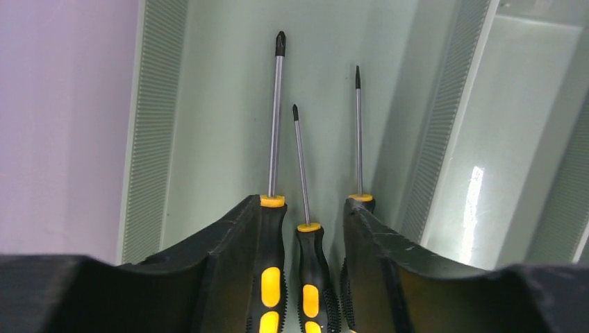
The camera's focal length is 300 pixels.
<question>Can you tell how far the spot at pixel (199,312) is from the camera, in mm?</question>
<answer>about 61mm</answer>
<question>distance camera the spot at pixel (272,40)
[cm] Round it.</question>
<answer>about 18cm</answer>
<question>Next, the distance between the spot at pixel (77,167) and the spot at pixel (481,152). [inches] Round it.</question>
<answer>about 15in</answer>
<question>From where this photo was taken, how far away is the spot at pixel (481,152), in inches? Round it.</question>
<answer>about 9in</answer>
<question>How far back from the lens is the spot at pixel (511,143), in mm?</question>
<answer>about 225mm</answer>
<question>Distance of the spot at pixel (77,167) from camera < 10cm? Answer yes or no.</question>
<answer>no</answer>
